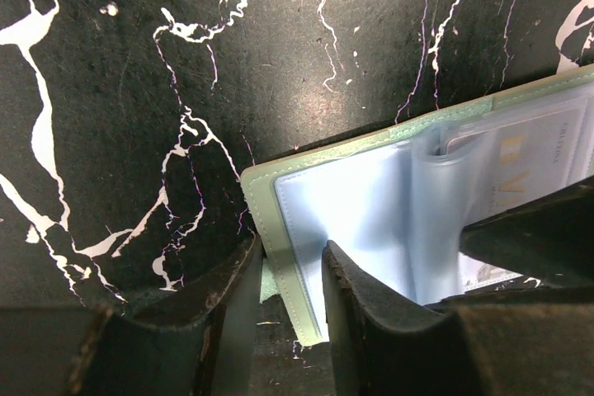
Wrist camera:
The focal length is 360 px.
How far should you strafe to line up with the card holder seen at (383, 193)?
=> Estimate: 3.9 cm right.
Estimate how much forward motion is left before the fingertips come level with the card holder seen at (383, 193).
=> I'd say 1.5 cm.
